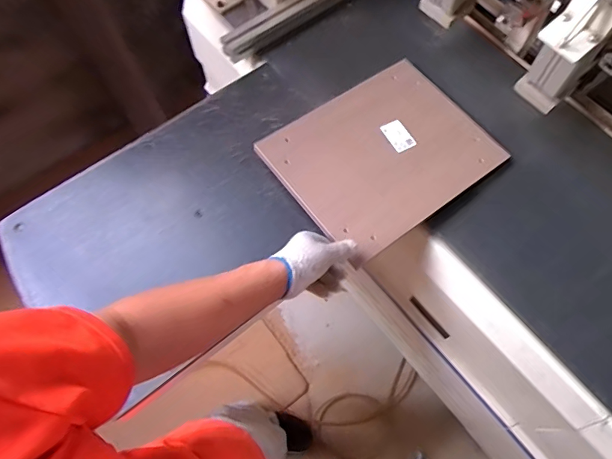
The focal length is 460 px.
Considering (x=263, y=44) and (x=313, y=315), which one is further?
(x=313, y=315)

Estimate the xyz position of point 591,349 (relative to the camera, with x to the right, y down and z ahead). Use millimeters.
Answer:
(440, 186, 705)

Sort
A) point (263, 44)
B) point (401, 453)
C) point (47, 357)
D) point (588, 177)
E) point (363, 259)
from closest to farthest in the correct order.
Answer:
point (47, 357)
point (363, 259)
point (588, 177)
point (263, 44)
point (401, 453)

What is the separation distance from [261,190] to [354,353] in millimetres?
880

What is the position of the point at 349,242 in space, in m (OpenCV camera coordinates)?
(0.066, 0.019, 0.689)

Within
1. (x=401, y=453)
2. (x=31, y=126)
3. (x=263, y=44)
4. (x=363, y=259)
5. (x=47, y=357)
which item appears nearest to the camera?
(x=47, y=357)

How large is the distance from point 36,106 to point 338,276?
1.304m

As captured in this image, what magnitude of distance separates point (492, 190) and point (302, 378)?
0.937m

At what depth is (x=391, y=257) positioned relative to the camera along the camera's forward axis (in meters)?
0.992

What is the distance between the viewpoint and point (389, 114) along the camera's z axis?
83.1 centimetres

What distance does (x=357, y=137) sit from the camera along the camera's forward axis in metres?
0.814

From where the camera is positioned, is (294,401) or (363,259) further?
(294,401)

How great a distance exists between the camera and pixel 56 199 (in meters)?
0.789

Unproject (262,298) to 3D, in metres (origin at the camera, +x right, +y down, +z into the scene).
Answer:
(-0.057, 0.090, 0.602)

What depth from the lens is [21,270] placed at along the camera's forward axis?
2.454ft

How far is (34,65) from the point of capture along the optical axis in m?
1.375

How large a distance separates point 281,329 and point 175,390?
1.248 ft

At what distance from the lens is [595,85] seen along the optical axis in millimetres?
1402

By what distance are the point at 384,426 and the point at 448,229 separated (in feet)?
2.917

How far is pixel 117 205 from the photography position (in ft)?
2.576

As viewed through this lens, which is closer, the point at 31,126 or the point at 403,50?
the point at 403,50

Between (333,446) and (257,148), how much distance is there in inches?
40.30

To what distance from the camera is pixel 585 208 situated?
77.0cm
